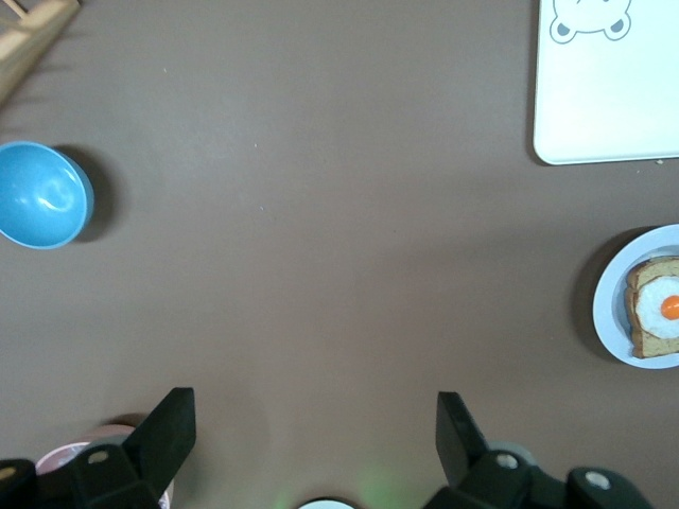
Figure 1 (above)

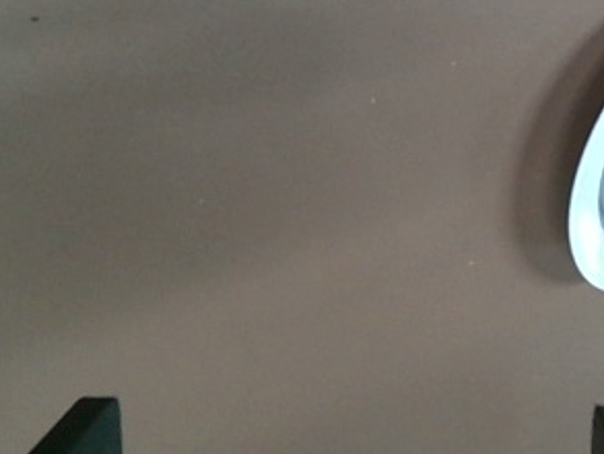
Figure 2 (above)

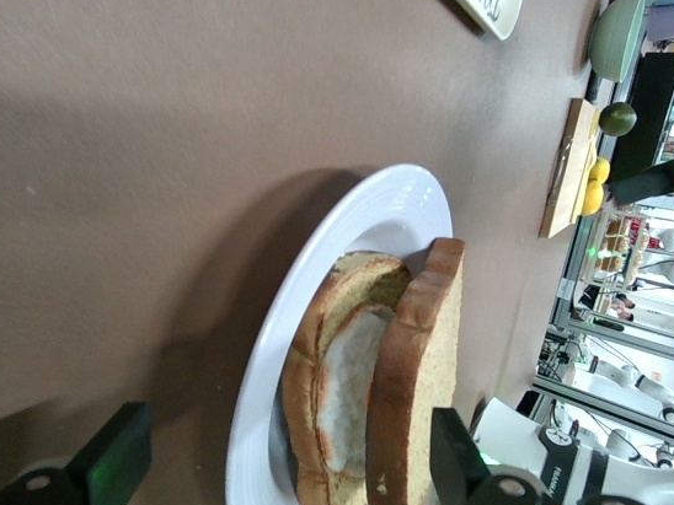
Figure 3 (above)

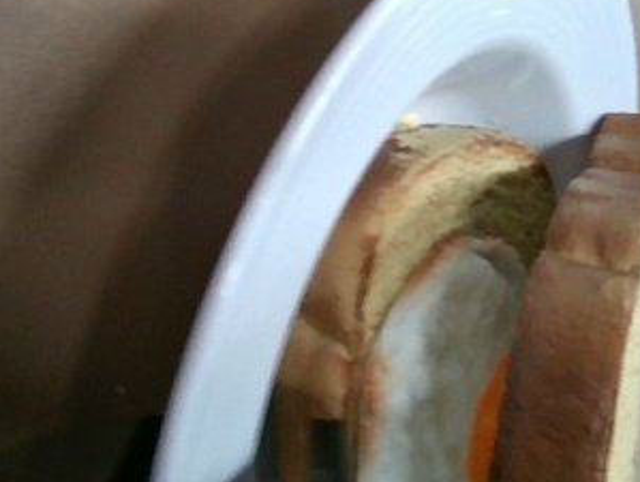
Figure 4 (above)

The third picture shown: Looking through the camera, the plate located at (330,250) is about 20cm away.
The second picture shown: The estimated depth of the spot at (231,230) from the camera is 40cm.
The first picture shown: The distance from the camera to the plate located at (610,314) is 60cm.
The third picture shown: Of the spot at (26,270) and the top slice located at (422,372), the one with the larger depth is the top slice located at (422,372).
